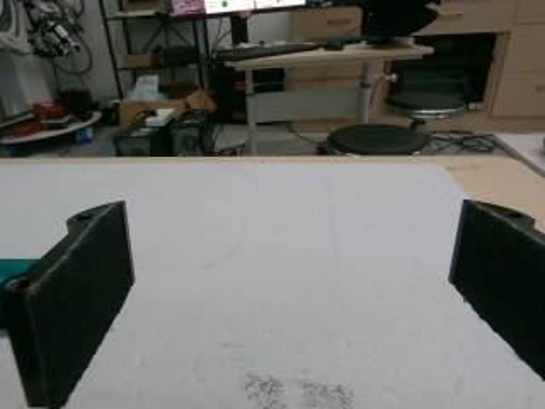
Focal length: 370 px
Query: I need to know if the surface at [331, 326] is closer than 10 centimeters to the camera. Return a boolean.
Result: false
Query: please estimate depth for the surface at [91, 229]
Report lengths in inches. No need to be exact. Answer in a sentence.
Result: Looking through the camera, the surface at [91, 229] is about 3 inches away.
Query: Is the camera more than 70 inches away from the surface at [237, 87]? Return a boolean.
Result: true
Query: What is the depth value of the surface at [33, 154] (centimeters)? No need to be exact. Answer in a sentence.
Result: The range from the camera to the surface at [33, 154] is 256 centimeters.
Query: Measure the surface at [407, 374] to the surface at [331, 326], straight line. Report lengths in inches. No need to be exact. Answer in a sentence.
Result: The real-world distance between the surface at [407, 374] and the surface at [331, 326] is approximately 2 inches.
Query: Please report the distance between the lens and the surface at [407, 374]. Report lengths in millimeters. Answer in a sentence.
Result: The range from the camera to the surface at [407, 374] is 190 millimeters.
